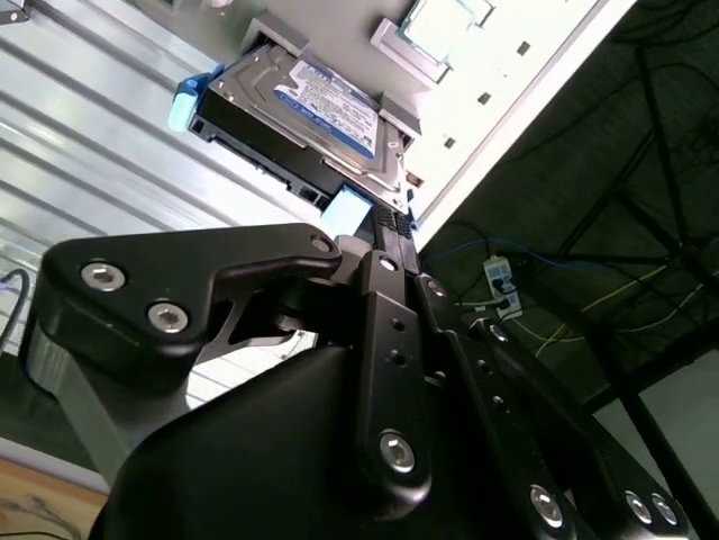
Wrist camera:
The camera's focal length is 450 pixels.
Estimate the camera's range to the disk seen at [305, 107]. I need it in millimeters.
221
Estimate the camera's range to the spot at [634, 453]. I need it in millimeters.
1439
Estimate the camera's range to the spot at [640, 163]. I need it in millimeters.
1150
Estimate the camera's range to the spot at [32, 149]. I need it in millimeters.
361
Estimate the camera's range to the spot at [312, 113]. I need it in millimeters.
222
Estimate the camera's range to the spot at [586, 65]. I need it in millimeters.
1048
